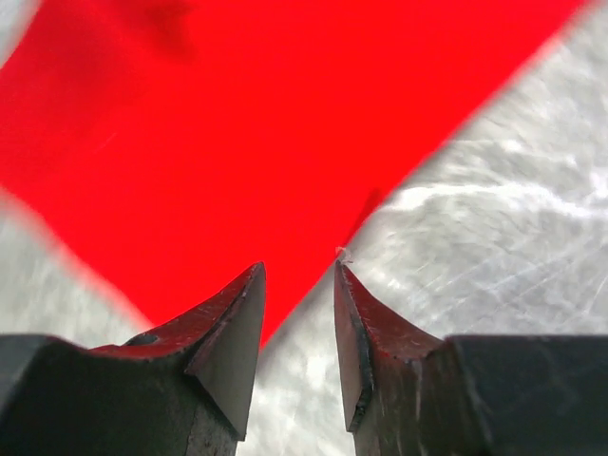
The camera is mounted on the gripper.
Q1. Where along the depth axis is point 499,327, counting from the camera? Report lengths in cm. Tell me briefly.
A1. Somewhere near 24.5cm.

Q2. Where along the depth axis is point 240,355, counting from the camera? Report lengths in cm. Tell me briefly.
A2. Somewhere near 10.5cm.

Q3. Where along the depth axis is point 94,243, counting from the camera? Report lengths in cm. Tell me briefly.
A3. Somewhere near 28.2cm.

